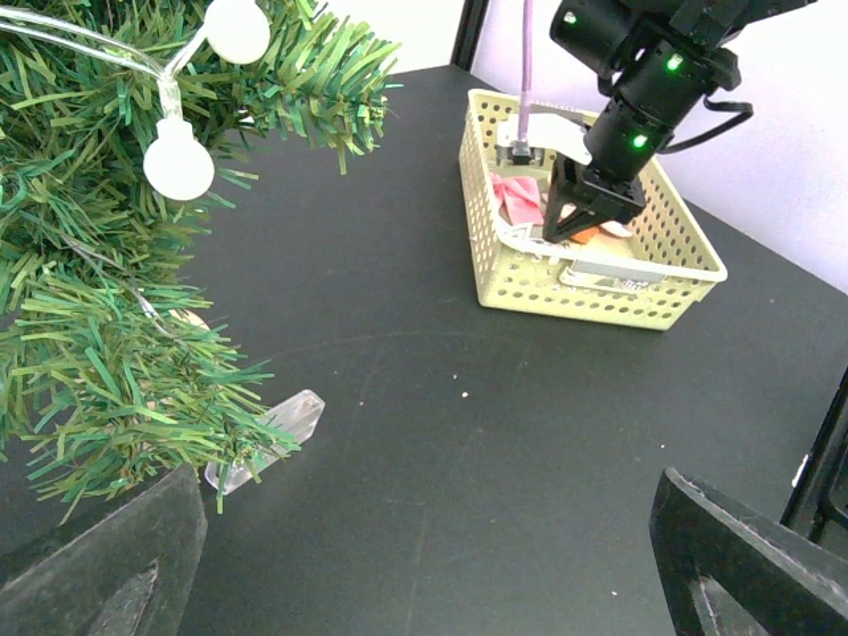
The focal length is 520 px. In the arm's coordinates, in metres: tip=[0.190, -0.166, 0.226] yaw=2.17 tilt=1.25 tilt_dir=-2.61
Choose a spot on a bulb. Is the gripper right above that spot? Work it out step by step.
Bulb: at (236, 25)
Spot straight below the gripper: below the image
Error right in the image ~ -0.059 m
Error up in the image ~ 0.096 m
Image right, in the arm's axes = (cos(yaw), sin(yaw)) = (cos(2.17), sin(2.17)) = (-0.564, 0.826)
Image up, in the arm's axes = (-sin(yaw), cos(yaw)) = (-0.826, -0.564)
Move = error right * image right + error up * image up = -0.059 * (-0.564, 0.826) + 0.096 * (-0.826, -0.564) = (-0.046, -0.103) m
New position = tip + move = (0.190, -0.166) + (-0.046, -0.103) = (0.144, -0.269) m
Length of the move = sqrt((-0.046)**2 + (-0.103)**2) = 0.113 m
Lined up (within 0.02 m)? 0.113 >= 0.02, so no
